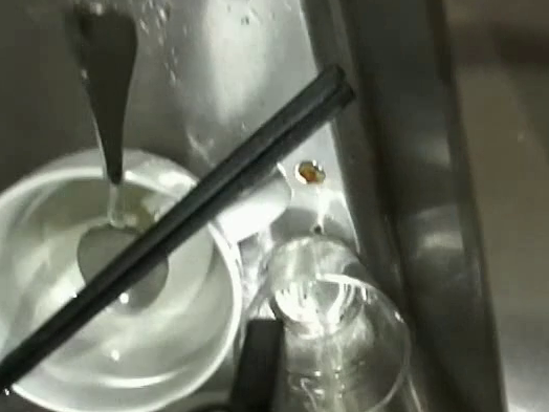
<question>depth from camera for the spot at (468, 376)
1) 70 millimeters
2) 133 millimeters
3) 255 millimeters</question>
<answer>3</answer>
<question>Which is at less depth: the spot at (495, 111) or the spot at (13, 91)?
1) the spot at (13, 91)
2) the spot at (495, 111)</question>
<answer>2</answer>
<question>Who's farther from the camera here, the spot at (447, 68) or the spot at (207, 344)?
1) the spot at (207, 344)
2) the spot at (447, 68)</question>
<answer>1</answer>
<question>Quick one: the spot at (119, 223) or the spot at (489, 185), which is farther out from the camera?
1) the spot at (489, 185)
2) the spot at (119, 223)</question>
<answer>2</answer>
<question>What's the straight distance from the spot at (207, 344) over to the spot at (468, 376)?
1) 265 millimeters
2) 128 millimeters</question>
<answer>2</answer>
